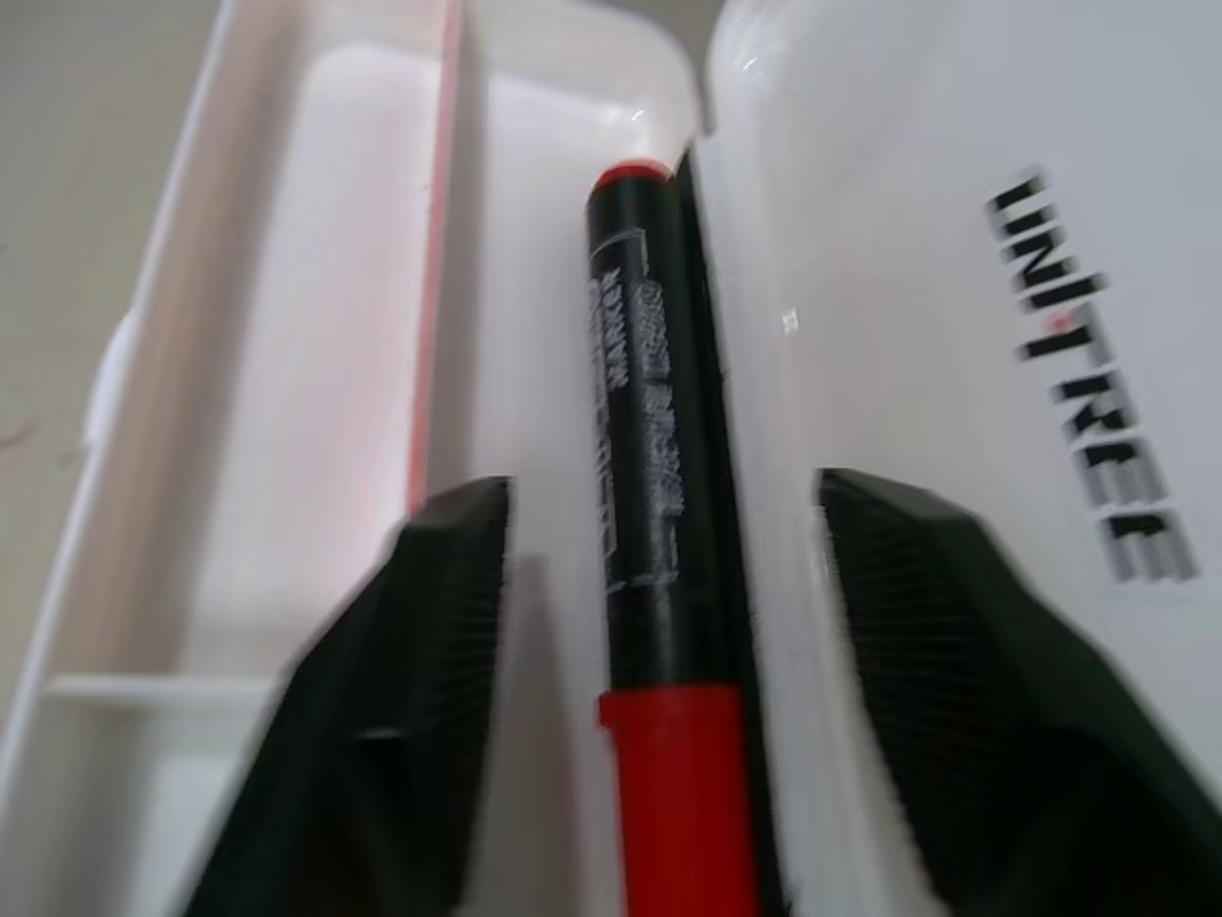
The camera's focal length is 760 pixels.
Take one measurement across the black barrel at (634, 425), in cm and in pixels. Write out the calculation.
Real size ~ 1.7 cm
Endpoints: (597, 428), (702, 420)
Size in pixels = sqrt((702 - 597)**2 + (428 - 420)**2) = 105 px
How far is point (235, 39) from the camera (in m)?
0.13
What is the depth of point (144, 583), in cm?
10.0
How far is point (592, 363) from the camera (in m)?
0.13
